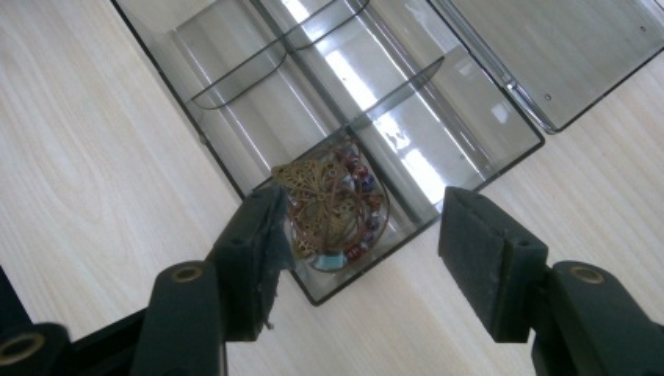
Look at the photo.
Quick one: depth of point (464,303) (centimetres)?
18.3 centimetres
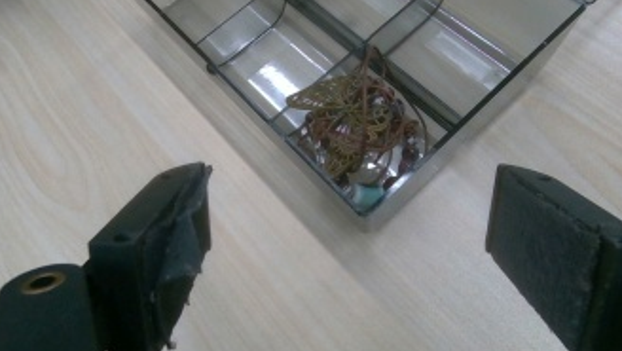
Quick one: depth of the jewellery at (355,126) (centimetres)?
16.1 centimetres
